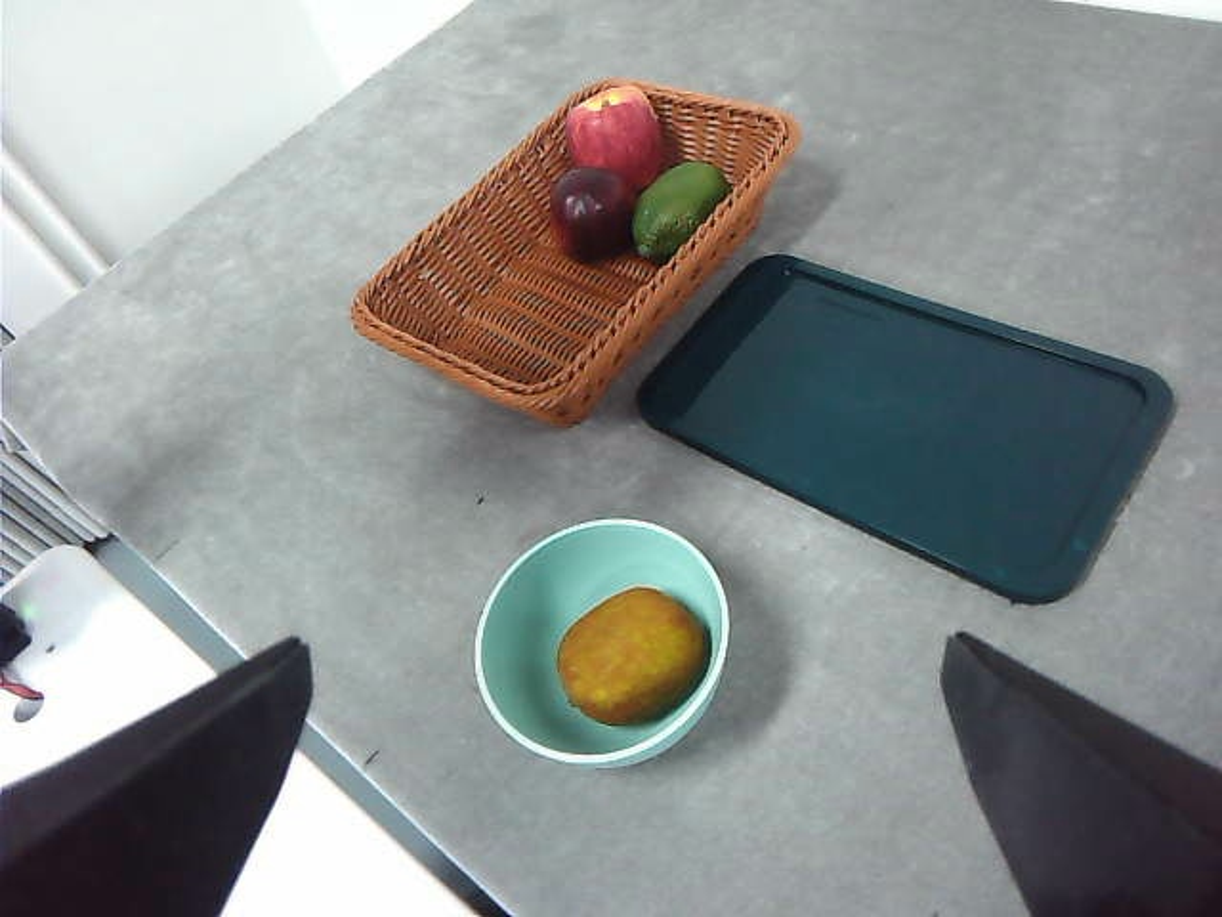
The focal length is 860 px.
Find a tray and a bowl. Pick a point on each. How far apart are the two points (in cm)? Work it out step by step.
Tray: pixel (917, 423), depth ≈ 48.6 cm
Bowl: pixel (508, 660), depth ≈ 41.3 cm
Gap across the image ≈ 24.9 cm
Depth gap = 48.6 - 41.3 = 7.3 cm
Distance = √(gap across the image² + depth gap²) = √(24.9² + 7.3²) = 25.9 cm
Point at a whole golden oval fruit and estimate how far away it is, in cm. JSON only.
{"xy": [634, 654], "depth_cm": 39.4}
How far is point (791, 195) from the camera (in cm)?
63.1
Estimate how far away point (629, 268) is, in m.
0.603
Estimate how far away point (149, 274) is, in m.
0.741
